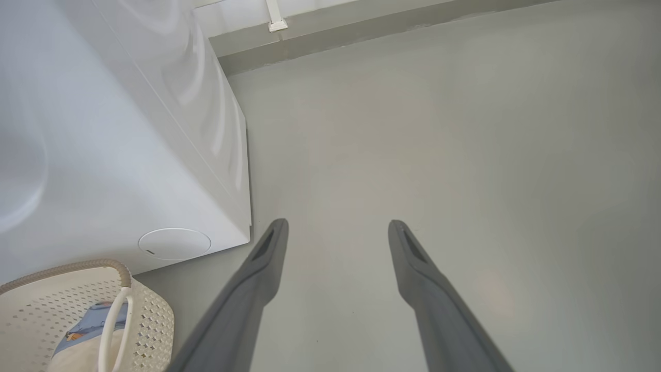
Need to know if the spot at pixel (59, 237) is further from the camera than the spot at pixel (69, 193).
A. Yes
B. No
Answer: A
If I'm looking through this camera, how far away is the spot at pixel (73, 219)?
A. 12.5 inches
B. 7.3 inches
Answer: A
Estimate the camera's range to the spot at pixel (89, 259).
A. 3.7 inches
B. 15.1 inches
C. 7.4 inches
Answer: B
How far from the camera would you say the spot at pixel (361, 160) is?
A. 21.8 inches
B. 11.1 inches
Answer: A
